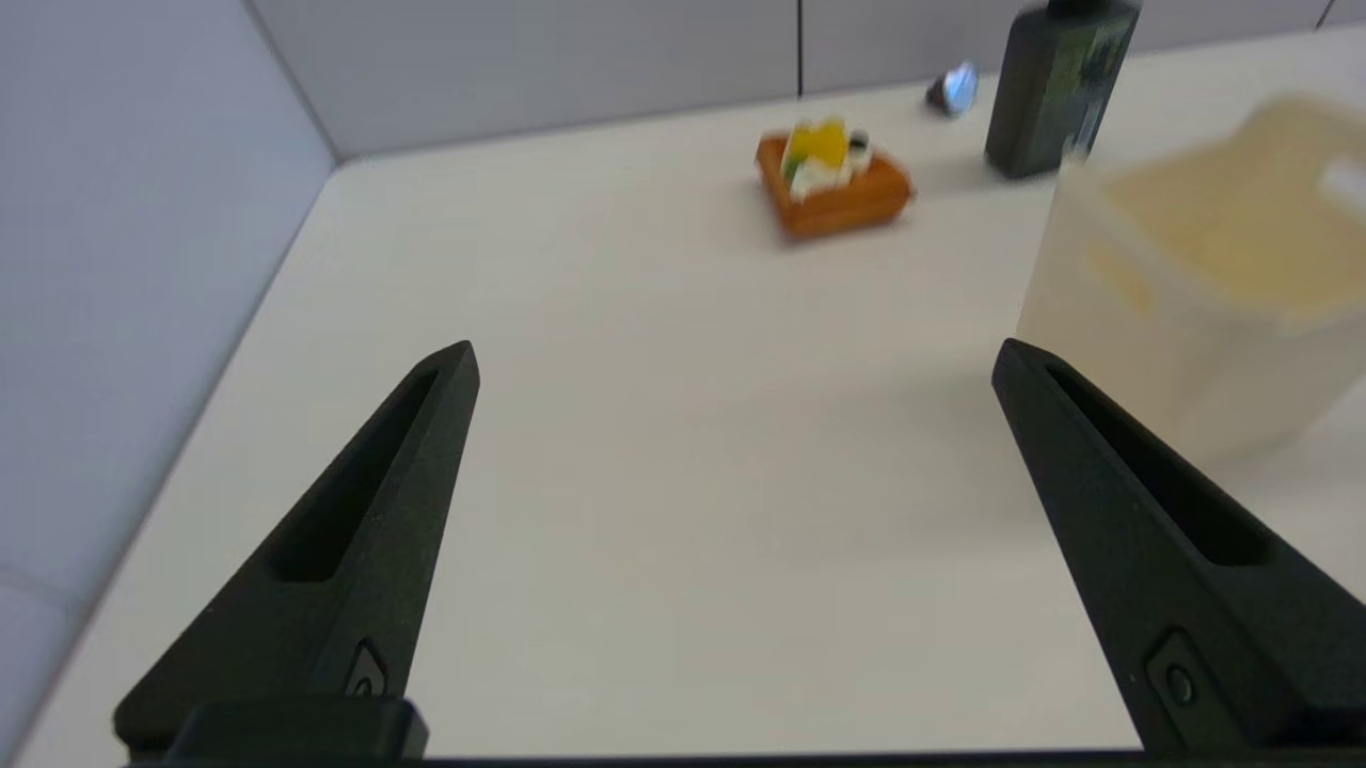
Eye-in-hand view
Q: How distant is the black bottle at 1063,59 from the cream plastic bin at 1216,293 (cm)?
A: approximately 25 cm
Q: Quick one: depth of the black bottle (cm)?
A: approximately 40 cm
